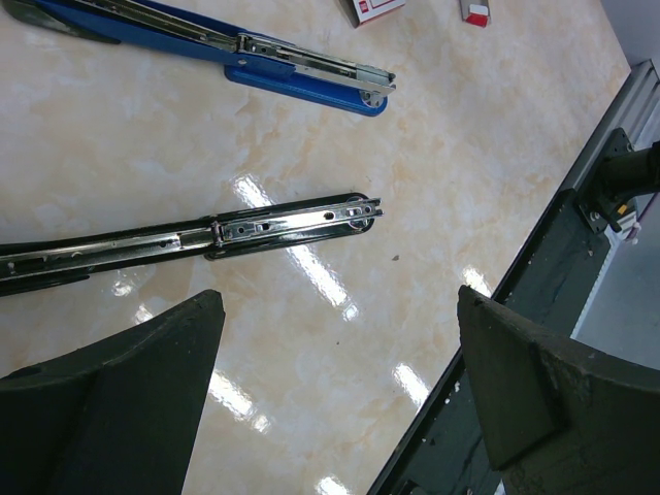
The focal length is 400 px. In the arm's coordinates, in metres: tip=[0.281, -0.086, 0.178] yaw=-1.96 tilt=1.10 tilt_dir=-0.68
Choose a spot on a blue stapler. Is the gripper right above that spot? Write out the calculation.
Blue stapler: pixel (258, 61)
Going straight down, the gripper lands at: (228, 305)
Error right in the picture ≈ 0.007 m
Error up in the picture ≈ 0.179 m
Picture right, in the arm's axes = (cos(yaw), sin(yaw)) = (cos(-1.96), sin(-1.96)) = (-0.379, -0.925)
Picture up, in the arm's axes = (-sin(yaw), cos(yaw)) = (0.925, -0.379)
Move = error right × picture right + error up × picture up = 0.007 × (-0.379, -0.925) + 0.179 × (0.925, -0.379) = (0.163, -0.074) m
New position = tip + move = (0.281, -0.086) + (0.163, -0.074) = (0.444, -0.160) m
Length of the move = √(0.163² + (-0.074)²) = 0.179 m
Lined up (within 0.02 m)? 0.179 ≥ 0.02, so no
